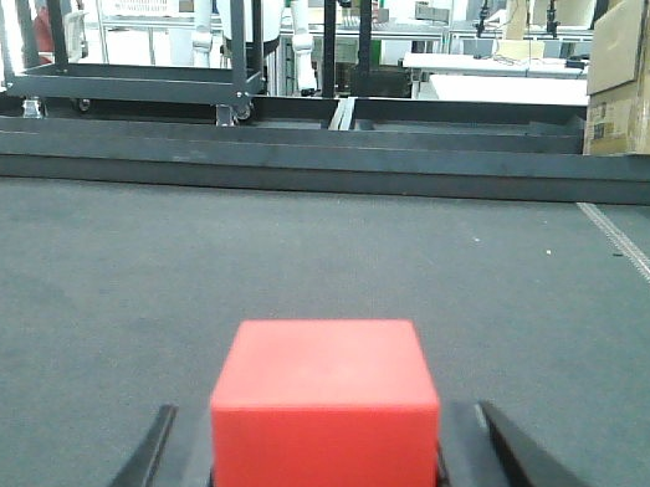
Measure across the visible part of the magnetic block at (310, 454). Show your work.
Actual size ≈ 3.3 cm
Edges: (213, 454), (438, 454)
Size in the image = 438 - 213 = 225 px
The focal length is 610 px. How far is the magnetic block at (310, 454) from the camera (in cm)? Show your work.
Distance from the camera = focal length · actual size / size in the image = 610 · 3.3 / 225 = 8.9 cm
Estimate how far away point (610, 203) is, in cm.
97.1
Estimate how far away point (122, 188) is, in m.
1.022
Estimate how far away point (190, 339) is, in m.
0.610
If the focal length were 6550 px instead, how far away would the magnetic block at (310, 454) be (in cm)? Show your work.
Distance from the camera = focal length · actual size / size in the image = 6550 · 3.3 / 225 = 96.1 cm
